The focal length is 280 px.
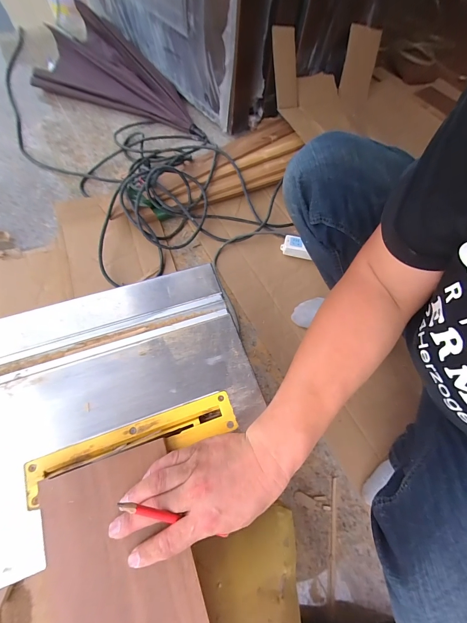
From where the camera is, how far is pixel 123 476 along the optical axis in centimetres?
30.7

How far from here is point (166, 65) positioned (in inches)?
42.85

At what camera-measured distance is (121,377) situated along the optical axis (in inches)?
14.42

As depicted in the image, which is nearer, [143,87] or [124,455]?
[124,455]

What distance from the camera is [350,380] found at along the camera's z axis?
0.312 meters

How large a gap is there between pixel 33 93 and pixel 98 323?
1.270 m

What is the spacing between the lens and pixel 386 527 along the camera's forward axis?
0.978ft

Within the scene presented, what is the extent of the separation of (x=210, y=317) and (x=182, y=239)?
0.494 metres

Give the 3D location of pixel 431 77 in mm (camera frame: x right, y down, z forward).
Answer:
(899, -1059, 1294)

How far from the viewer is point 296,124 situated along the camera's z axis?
0.908 metres

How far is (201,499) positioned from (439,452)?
0.285 meters

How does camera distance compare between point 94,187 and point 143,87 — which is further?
point 143,87

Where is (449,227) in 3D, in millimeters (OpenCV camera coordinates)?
(175, -68, 230)

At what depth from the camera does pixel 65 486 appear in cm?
30.3

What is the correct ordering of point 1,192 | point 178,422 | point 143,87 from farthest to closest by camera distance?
point 143,87 → point 1,192 → point 178,422

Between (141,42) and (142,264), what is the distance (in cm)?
93.1

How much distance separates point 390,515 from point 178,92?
4.566 ft

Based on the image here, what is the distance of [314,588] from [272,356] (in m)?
0.440

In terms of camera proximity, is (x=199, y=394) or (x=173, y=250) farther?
(x=173, y=250)

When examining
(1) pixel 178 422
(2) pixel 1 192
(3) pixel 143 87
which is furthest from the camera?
(3) pixel 143 87

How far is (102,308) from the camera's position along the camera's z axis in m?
0.405

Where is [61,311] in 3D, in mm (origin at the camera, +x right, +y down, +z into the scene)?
(-244, 0, 400)

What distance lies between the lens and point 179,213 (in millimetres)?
829
